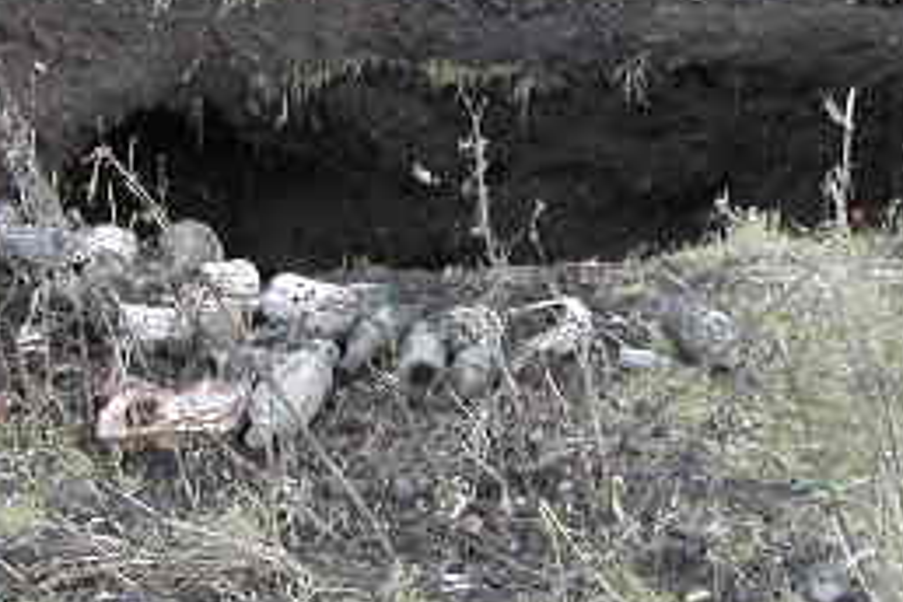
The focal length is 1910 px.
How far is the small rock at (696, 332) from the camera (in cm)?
417.6
